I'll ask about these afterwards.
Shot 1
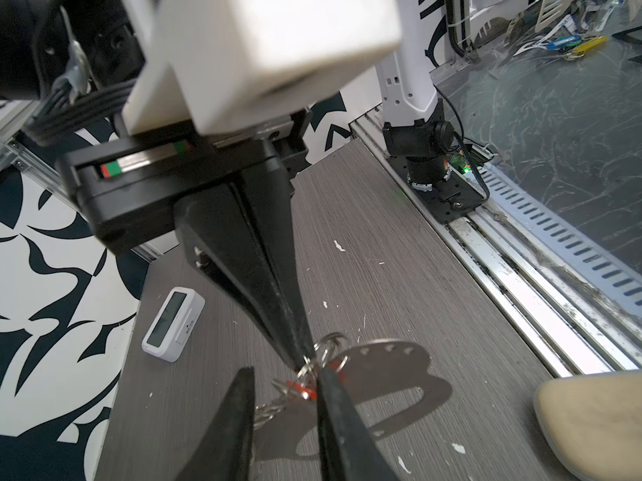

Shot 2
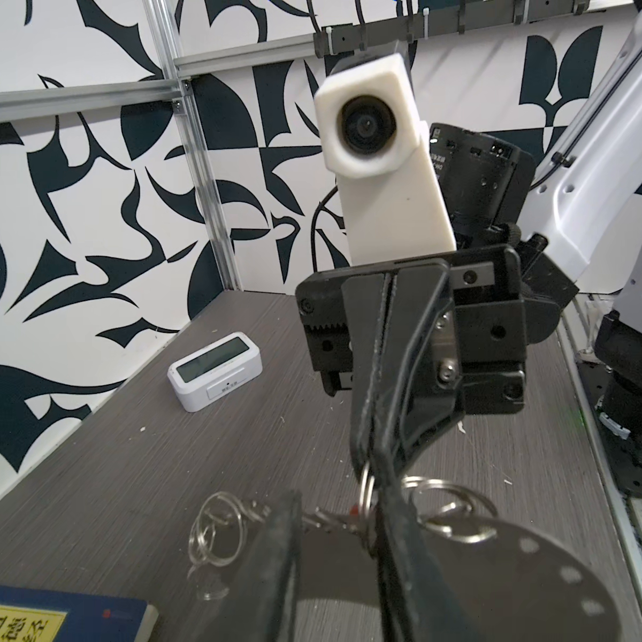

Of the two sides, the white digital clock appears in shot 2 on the left.
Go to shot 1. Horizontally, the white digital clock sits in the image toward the left.
